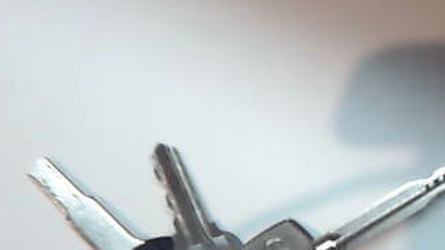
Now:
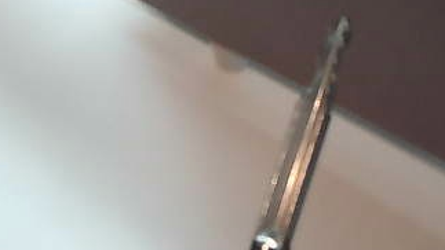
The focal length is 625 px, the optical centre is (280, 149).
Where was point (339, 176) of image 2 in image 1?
out of view
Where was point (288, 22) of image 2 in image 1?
out of view
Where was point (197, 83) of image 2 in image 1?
out of view
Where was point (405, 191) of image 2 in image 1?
out of view
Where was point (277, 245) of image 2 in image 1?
moved
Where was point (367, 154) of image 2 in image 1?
out of view
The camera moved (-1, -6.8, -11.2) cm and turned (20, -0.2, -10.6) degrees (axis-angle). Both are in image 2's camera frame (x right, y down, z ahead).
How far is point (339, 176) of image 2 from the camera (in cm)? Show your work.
In image 1: out of view, so can't triangulate
Depth by eye: about 34.2 cm
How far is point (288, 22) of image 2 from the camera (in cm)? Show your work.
In image 1: out of view, so can't triangulate
Depth by eye: about 30.4 cm
